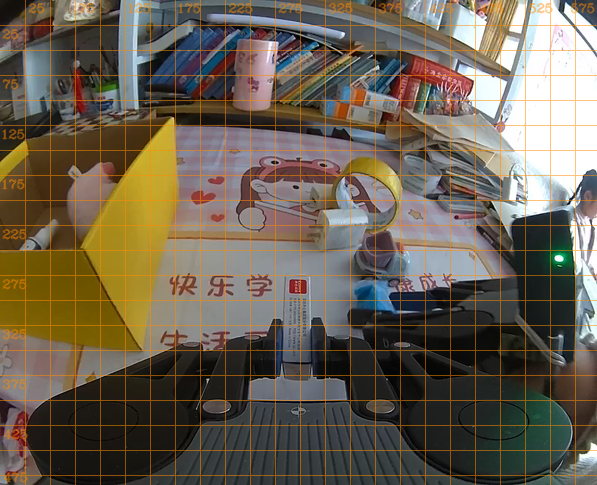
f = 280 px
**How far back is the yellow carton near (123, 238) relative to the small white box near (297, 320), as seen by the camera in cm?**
Approx. 3.2 centimetres.

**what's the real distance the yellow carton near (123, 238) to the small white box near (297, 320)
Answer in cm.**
Approx. 13.0 centimetres.

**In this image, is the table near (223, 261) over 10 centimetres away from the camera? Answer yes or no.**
Yes.

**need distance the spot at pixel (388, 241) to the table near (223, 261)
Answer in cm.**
Approx. 16.9 centimetres.

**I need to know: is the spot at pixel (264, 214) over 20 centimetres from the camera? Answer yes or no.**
Yes.

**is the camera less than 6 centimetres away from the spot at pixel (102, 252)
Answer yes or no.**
No.

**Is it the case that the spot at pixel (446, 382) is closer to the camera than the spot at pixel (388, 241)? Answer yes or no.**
Yes.

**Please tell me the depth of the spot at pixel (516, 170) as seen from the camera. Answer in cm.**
Approx. 44.6 centimetres.

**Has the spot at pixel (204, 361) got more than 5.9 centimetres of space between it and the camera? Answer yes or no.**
Yes.

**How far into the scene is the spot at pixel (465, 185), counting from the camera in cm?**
Approx. 48.2 centimetres.

